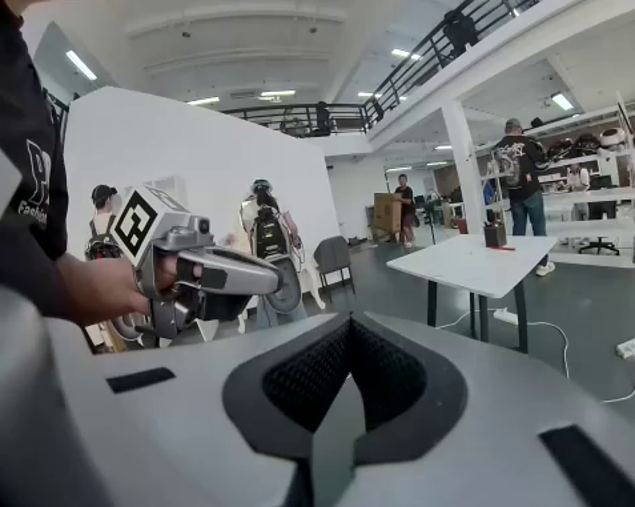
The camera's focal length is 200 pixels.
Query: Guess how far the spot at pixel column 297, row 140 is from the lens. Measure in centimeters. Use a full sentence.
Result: The camera sees the spot at pixel column 297, row 140 at a depth of 260.1 centimeters.
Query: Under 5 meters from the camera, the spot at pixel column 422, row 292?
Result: yes
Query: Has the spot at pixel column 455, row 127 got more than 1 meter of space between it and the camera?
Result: yes
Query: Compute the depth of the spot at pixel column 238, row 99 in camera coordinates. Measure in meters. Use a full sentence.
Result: The range from the camera to the spot at pixel column 238, row 99 is 5.738 meters.
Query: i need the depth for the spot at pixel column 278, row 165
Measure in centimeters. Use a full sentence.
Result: In camera coordinates, the spot at pixel column 278, row 165 has a depth of 255.6 centimeters.
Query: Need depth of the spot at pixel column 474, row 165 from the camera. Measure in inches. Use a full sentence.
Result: The distance between the lens and the spot at pixel column 474, row 165 is 83.2 inches.
